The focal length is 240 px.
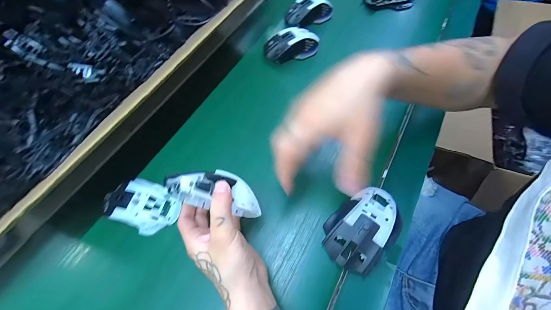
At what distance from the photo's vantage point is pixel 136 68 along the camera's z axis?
1.216ft

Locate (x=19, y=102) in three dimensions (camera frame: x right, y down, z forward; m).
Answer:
(-0.326, -0.066, 0.309)

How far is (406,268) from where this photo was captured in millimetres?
420

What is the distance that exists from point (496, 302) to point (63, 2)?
0.65 meters

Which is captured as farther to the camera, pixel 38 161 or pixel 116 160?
pixel 116 160

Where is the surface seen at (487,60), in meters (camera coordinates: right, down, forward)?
(0.242, -0.108, 0.278)

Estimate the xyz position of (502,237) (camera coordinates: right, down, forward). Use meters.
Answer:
(0.237, 0.086, 0.253)

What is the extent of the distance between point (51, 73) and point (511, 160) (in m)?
0.95

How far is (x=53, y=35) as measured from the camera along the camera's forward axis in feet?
1.16

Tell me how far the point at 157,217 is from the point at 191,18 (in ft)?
1.16

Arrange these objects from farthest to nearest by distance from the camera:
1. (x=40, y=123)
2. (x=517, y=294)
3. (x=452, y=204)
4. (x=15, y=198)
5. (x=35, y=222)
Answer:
1. (x=452, y=204)
2. (x=35, y=222)
3. (x=40, y=123)
4. (x=15, y=198)
5. (x=517, y=294)

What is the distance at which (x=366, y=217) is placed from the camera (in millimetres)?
296

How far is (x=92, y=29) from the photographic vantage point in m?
0.36

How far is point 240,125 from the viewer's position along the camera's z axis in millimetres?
494

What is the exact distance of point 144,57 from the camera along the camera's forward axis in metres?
0.40

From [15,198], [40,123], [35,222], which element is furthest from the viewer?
[35,222]

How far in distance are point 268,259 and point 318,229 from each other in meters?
0.08

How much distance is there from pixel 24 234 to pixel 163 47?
0.35 meters

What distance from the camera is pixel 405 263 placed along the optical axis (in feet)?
1.40

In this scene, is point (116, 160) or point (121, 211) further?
point (116, 160)

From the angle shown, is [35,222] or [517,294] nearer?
[517,294]

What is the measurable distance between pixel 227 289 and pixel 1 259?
355mm

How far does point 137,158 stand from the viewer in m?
0.45
